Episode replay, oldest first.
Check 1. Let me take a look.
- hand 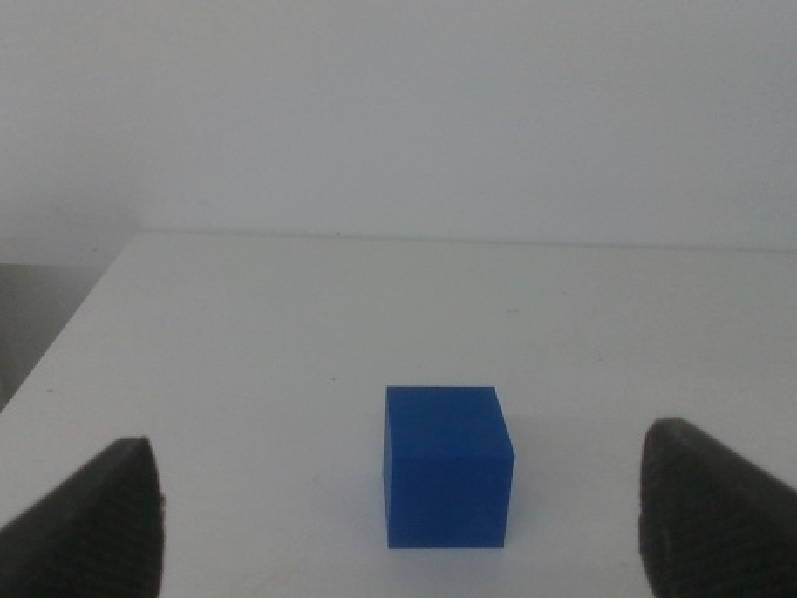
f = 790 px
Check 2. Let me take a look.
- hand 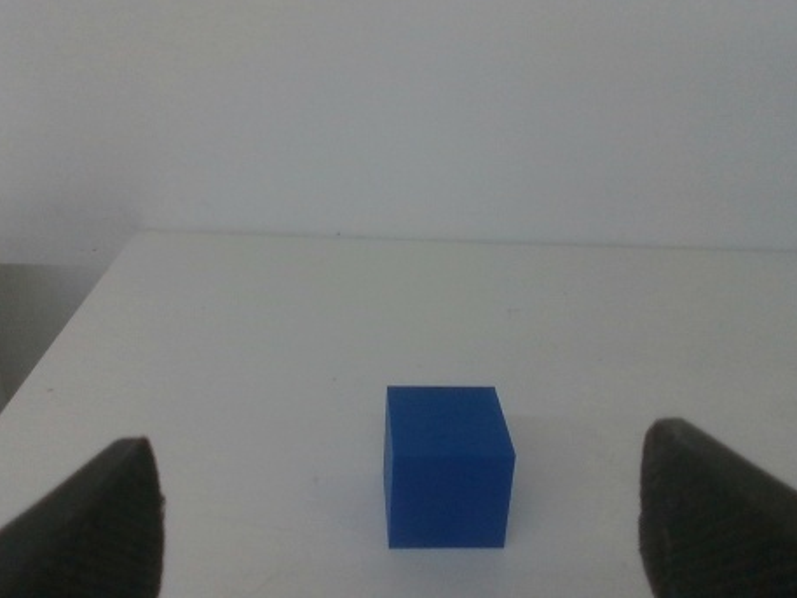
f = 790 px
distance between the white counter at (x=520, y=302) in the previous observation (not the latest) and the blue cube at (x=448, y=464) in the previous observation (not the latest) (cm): 26
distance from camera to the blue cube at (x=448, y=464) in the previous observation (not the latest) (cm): 32
